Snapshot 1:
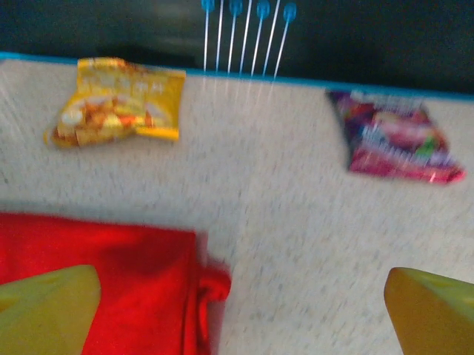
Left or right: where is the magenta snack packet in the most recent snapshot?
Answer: Right
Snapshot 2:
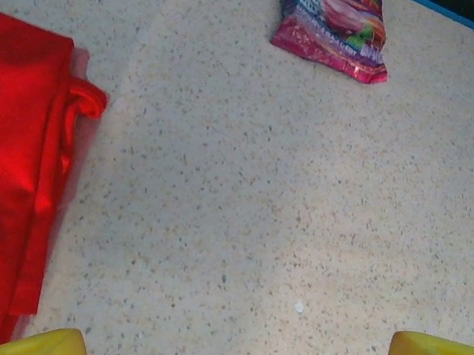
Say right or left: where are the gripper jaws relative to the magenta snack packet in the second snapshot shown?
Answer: Left
